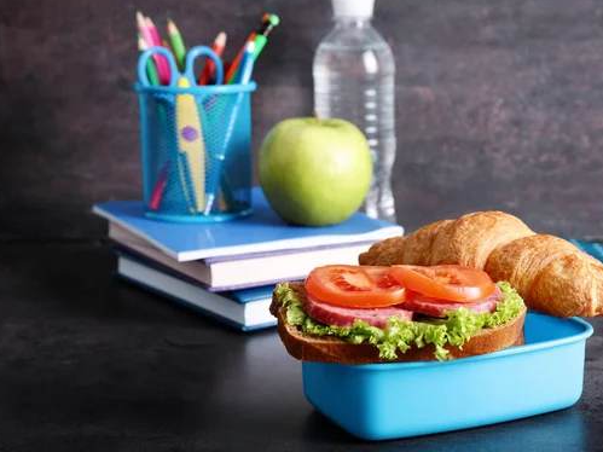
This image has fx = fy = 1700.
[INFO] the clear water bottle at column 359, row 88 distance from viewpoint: 150.8 cm
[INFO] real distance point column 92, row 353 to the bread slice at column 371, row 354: 26.1 cm
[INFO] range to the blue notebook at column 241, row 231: 117.8 cm
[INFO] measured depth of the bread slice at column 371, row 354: 87.2 cm
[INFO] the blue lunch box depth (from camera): 89.6 cm
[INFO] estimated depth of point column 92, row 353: 106.7 cm
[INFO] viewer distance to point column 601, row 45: 141.1 cm
